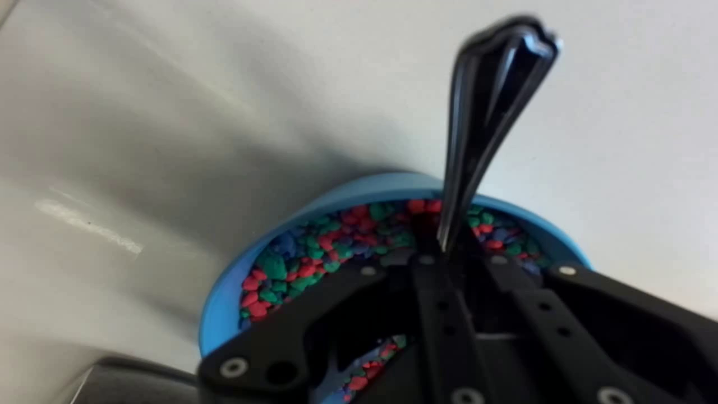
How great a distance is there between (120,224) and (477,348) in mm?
201

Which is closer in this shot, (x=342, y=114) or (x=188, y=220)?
(x=342, y=114)

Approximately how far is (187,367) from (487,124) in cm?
27.0

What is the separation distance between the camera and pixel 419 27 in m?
0.168

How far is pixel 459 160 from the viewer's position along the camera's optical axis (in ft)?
0.405

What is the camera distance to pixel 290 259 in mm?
181

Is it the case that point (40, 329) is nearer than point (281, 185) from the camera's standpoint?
No

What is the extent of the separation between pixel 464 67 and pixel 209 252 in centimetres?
17.9

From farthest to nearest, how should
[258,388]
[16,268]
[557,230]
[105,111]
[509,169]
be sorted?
[16,268] > [509,169] > [105,111] > [557,230] > [258,388]

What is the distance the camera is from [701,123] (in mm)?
197

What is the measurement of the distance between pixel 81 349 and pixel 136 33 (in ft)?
0.712

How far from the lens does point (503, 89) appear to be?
4.07 inches

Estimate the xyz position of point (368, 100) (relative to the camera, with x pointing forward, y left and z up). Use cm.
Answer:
(18.4, -0.3, 4.6)

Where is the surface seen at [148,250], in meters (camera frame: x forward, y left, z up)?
(0.226, 0.117, -0.026)

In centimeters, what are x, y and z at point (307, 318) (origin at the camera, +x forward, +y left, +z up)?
(9.8, 1.3, -2.7)

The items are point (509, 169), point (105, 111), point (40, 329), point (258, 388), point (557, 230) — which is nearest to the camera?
point (258, 388)

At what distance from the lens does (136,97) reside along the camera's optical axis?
0.179 meters

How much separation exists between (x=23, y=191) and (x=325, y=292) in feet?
0.606

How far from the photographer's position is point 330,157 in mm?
199

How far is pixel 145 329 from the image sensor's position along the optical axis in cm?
26.2

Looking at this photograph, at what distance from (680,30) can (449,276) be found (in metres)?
0.154

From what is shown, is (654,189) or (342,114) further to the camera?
(654,189)

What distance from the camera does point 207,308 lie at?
0.159 metres
